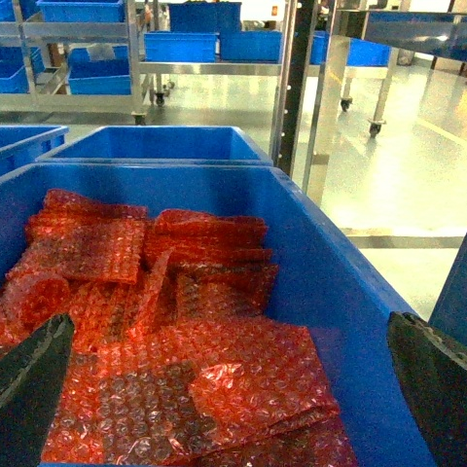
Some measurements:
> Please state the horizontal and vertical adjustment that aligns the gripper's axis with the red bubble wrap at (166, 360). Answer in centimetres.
left: 2.8, then down: 13.8
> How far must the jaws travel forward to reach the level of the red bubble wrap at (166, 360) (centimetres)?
11.8
